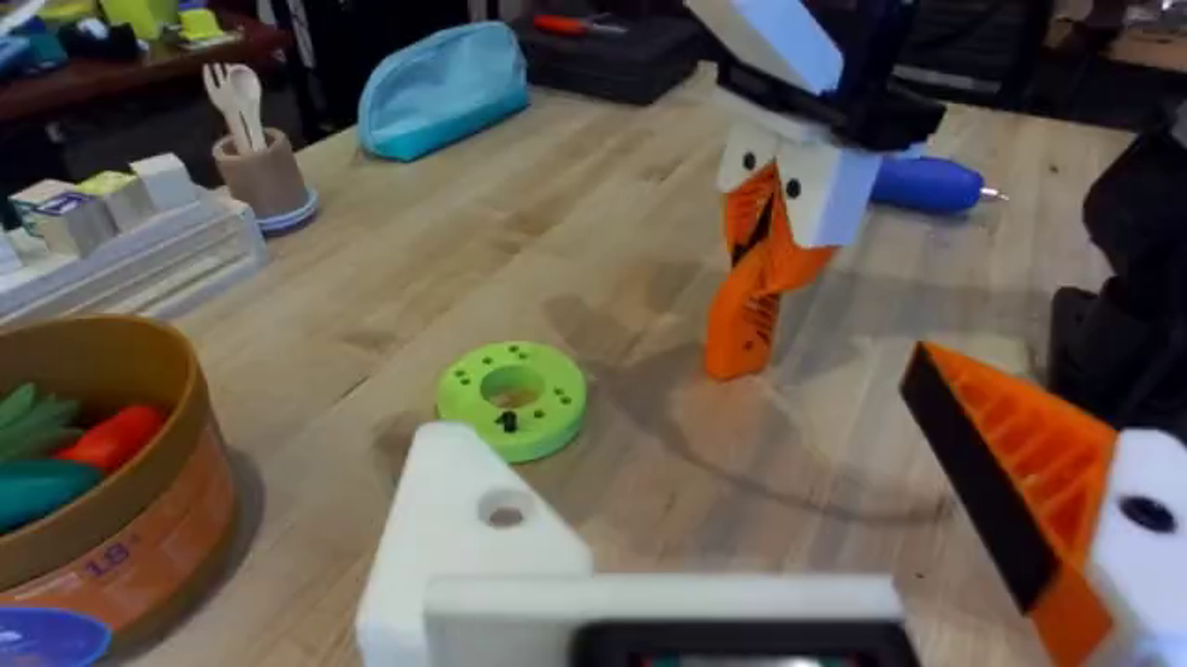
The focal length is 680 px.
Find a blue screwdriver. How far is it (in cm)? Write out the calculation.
Position in the image: (928, 182)
Edge pixels: (940, 158), (940, 213)
Span in pixels = 213 − 158 = 55 px
Actual span ≈ 4.7 cm
Distance = focal length × actual span ÷ span in pixels = 680 × 4.7 ÷ 55 = 58.1 cm
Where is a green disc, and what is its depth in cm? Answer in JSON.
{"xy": [510, 393], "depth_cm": 41.7}
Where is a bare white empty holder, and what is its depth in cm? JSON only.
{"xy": [464, 538], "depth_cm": 10.1}
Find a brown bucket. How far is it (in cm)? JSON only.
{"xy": [93, 484], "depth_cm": 25.3}
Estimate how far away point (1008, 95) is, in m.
1.496
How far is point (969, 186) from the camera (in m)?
0.571
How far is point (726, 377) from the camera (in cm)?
42.6
